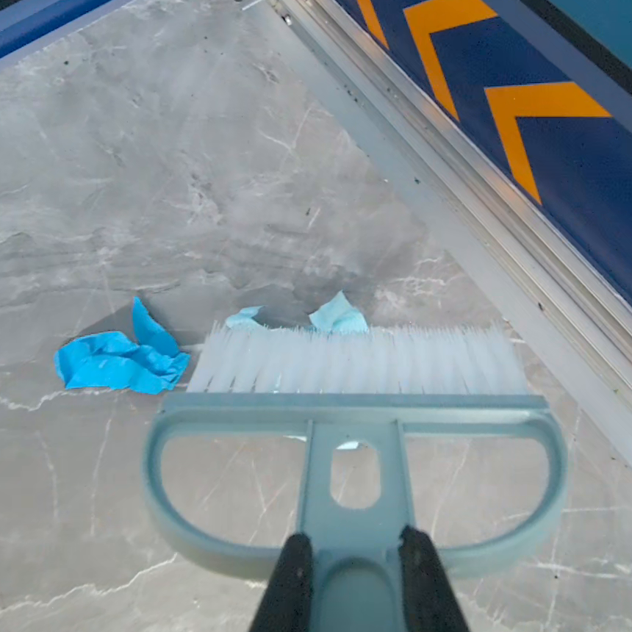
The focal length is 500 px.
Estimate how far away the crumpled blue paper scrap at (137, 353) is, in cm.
24.0
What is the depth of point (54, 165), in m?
0.30
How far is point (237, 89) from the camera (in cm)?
31.7
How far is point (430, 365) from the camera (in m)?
0.14
